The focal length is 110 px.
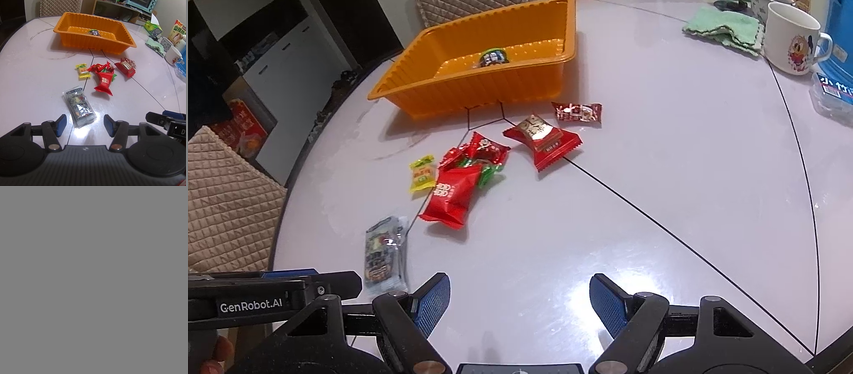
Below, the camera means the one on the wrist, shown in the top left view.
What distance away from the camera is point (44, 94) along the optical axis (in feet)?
0.778

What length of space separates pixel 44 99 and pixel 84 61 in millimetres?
165

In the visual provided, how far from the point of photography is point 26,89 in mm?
230

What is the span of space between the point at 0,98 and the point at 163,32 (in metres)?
1.621

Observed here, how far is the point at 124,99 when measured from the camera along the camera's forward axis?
0.282 m

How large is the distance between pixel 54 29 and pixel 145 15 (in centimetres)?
142.7

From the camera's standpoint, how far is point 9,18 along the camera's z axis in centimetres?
161.2

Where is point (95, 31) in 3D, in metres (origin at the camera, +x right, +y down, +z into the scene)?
(0.014, -0.254, 0.386)

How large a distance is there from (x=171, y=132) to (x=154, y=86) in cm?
26.3

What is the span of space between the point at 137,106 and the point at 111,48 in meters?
0.213

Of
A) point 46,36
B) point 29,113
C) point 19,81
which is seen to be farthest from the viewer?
point 46,36

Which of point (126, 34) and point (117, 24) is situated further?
point (117, 24)

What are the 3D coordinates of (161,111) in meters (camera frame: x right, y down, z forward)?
(0.223, 0.062, 0.293)

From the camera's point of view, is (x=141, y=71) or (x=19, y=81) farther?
(x=141, y=71)

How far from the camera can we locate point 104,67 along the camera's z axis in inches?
11.35

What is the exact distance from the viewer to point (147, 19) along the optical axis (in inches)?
42.28

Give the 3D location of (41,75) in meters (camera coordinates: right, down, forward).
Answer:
(-0.138, -0.046, 0.259)

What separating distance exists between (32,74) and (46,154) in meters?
0.261

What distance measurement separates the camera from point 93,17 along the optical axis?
1.287ft

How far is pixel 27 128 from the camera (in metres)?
0.076

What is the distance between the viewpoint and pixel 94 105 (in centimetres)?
25.3

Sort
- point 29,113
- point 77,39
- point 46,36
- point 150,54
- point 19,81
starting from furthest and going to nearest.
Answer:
point 150,54
point 46,36
point 77,39
point 19,81
point 29,113
